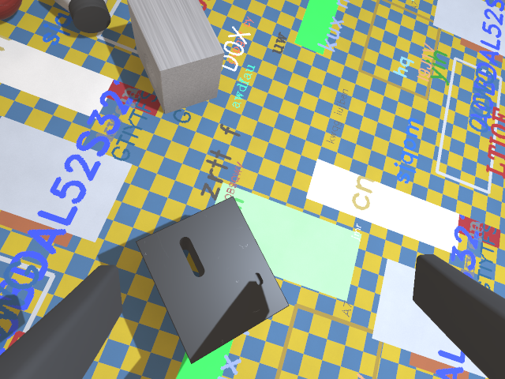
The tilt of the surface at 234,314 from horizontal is 0°.
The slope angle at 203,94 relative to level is 90°.
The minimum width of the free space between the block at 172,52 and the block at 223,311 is 10.5 centimeters.
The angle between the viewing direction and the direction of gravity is 19°.
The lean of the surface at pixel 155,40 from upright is 90°.
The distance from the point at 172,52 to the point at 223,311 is 18.2 centimeters.
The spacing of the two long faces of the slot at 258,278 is 0.4 centimeters.
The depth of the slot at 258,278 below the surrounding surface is 0.4 centimeters.
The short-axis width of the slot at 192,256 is 0.7 centimeters.
